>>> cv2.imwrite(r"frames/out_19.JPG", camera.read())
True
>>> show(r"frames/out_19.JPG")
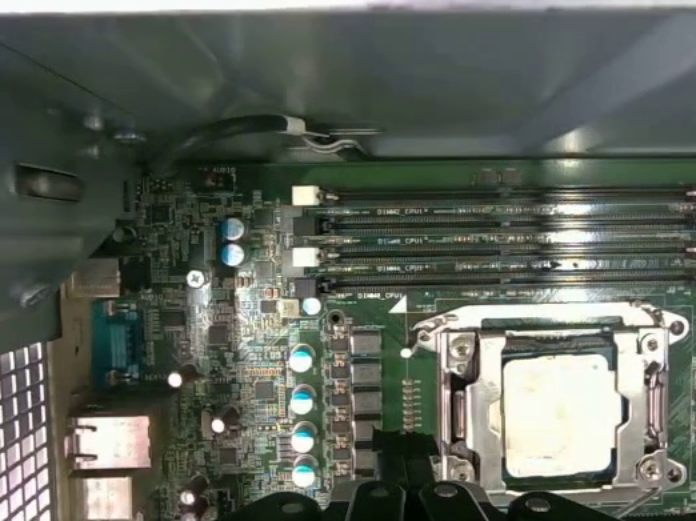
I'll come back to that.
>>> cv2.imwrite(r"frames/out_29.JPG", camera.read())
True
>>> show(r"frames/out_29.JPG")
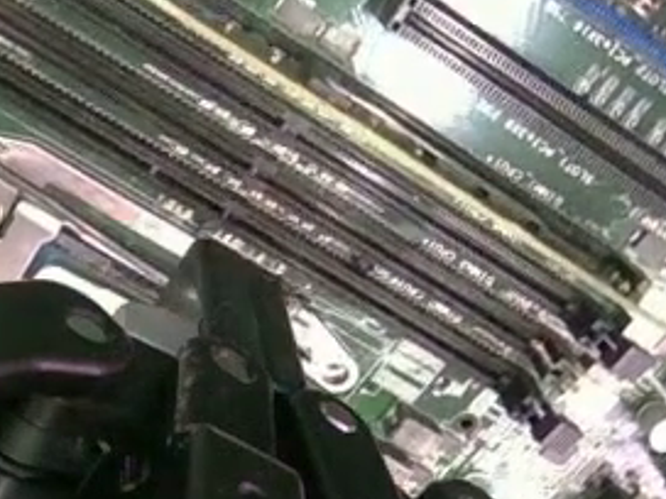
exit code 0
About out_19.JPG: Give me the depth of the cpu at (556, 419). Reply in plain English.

It's about 7.4 inches away.

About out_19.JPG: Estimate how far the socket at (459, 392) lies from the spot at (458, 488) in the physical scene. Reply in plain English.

Roughly 3.0 inches in a straight line.

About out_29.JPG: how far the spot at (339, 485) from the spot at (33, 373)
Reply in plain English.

Estimated: 1.5 inches.

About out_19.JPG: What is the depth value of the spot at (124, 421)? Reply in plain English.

Maybe 6.6 inches.

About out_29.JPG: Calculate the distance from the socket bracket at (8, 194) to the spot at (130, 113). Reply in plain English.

1.1 inches or so.

